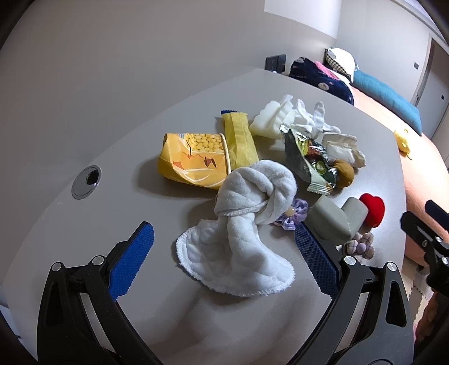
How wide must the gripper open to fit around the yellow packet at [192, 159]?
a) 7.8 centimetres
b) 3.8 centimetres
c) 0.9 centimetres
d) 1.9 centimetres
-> a)
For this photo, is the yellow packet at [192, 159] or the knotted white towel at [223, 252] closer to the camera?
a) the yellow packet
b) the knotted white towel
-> b)
